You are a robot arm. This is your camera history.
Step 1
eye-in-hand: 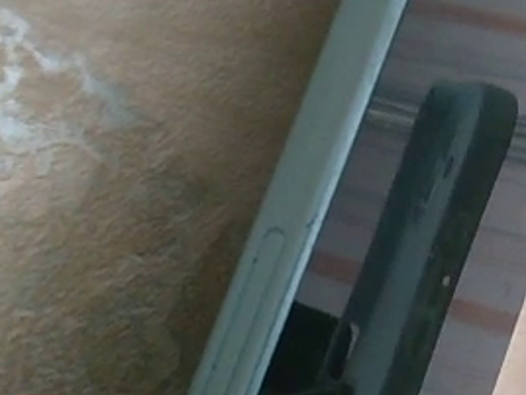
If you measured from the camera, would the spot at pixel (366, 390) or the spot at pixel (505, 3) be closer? the spot at pixel (366, 390)
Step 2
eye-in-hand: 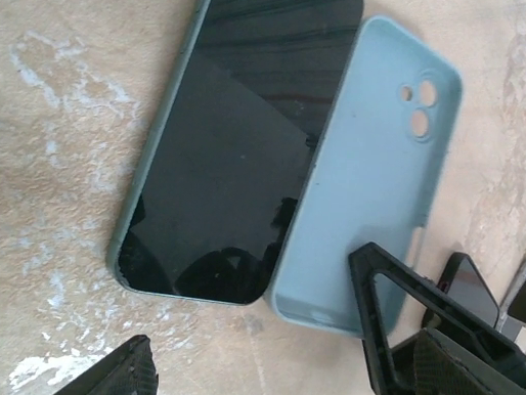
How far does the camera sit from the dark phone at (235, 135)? 5.8 inches
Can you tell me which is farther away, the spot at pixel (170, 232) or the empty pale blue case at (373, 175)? the empty pale blue case at (373, 175)
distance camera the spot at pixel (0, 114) 4.3 inches
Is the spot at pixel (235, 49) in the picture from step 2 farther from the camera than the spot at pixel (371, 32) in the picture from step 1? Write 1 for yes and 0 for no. 1
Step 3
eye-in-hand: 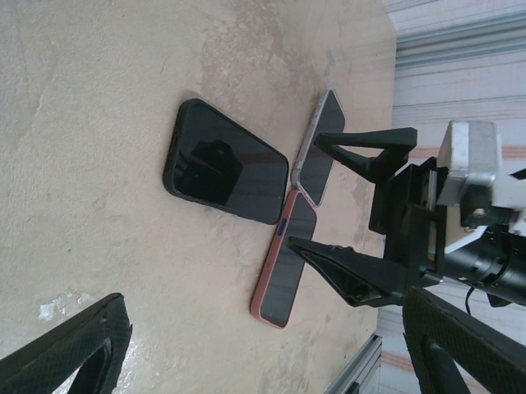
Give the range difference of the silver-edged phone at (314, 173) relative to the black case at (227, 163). 5.2 inches
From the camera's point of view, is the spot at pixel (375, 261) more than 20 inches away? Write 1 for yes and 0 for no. 0
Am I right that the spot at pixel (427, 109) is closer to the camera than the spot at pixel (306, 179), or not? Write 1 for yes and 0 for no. 0
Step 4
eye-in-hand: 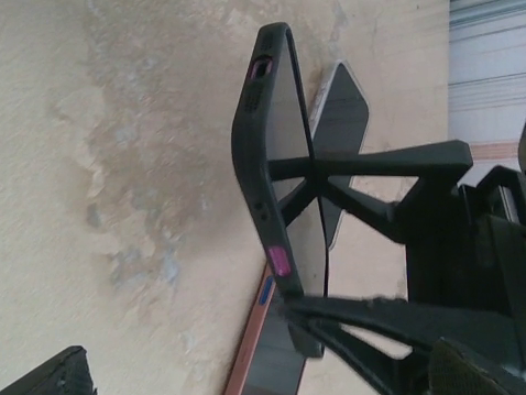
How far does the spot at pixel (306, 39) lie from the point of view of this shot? 13.4 inches
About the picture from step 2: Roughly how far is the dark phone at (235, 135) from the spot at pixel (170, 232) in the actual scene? 1.6 inches
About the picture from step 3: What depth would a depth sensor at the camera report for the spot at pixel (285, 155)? 14.2 inches
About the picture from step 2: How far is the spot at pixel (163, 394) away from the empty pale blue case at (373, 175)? 5.8 inches
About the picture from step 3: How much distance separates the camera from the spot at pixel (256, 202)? 12.1 inches
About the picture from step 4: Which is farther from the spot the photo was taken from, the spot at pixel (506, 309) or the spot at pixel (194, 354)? the spot at pixel (194, 354)
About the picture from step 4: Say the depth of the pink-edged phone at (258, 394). 10.7 inches
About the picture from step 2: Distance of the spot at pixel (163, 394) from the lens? 6.1 inches
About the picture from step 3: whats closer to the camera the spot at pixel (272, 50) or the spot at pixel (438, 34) the spot at pixel (272, 50)
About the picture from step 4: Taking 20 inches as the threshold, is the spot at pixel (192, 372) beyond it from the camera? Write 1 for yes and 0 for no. 0
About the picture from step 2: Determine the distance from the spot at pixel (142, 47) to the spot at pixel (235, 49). 1.2 inches
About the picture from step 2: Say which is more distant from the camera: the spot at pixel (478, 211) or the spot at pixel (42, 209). the spot at pixel (478, 211)
